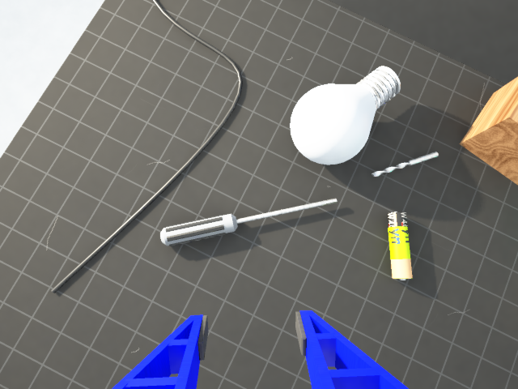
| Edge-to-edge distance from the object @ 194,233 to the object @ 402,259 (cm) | 4.0 |
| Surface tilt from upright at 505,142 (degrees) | 0 |
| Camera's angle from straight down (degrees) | 11 |
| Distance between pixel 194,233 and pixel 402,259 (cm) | 15.6 |
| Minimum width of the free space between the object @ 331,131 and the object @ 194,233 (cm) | 2.7 |
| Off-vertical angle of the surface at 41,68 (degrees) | 90 |
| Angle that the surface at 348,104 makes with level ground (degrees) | 14 |
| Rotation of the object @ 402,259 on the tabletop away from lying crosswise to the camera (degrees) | 88 |
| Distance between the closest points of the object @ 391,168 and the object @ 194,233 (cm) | 3.8 |
